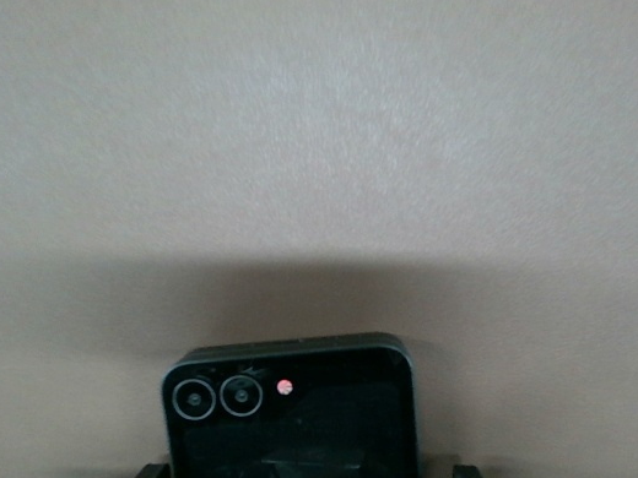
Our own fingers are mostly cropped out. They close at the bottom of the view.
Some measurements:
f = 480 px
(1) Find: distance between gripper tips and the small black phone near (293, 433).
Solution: ~4 cm
